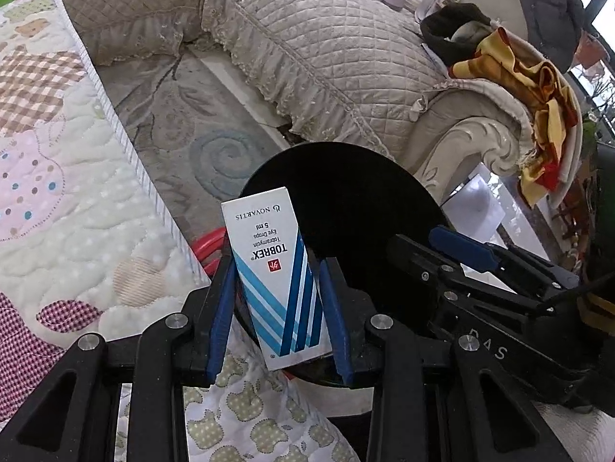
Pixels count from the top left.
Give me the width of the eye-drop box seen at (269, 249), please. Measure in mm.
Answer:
Around 27 mm.
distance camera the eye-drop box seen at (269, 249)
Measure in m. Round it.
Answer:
Around 0.11 m.
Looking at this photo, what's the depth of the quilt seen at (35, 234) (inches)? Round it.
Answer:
Around 5 in.
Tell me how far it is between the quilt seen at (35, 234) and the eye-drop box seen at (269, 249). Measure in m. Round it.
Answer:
Around 0.14 m.
